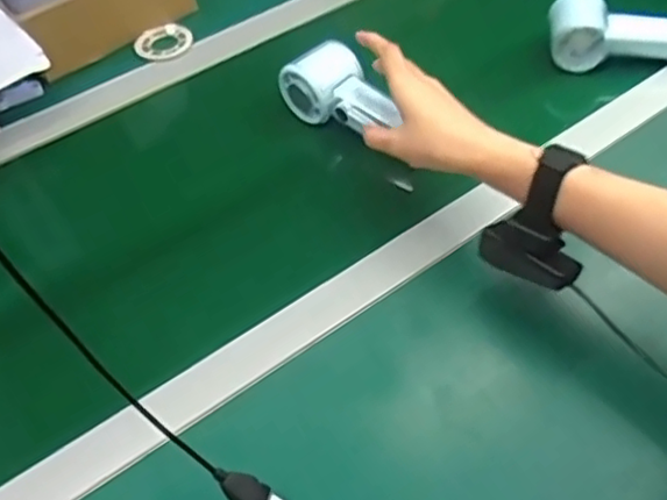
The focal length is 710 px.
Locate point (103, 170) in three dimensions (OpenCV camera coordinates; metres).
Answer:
(-0.267, -0.092, 0.885)

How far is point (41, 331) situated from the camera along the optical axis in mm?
817

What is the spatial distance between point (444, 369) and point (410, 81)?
215 mm

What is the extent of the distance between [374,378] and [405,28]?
849mm

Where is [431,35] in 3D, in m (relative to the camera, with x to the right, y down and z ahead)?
(0.165, -0.356, 1.194)

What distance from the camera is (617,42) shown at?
67.7 cm

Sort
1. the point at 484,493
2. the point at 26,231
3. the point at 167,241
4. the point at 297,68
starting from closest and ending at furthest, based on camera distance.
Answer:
the point at 484,493
the point at 297,68
the point at 26,231
the point at 167,241

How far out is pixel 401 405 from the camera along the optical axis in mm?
480

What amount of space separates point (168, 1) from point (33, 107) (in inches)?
7.19

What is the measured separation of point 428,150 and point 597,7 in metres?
0.31

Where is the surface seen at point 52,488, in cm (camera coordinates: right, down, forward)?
(-17.8, 15.4, 47.6)

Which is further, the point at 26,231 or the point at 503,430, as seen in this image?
the point at 26,231

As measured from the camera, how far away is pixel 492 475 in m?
0.45

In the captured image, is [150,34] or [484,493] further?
[150,34]

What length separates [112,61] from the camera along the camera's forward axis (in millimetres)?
799

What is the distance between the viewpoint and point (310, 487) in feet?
1.48

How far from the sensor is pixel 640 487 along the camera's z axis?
42.9 centimetres

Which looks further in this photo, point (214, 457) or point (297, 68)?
point (297, 68)

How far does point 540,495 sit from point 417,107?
28.5 centimetres

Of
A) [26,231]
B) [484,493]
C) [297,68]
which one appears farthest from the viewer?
[26,231]

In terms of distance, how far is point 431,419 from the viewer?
47.2 centimetres

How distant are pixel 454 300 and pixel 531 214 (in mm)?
109

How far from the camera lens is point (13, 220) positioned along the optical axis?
2.397 ft
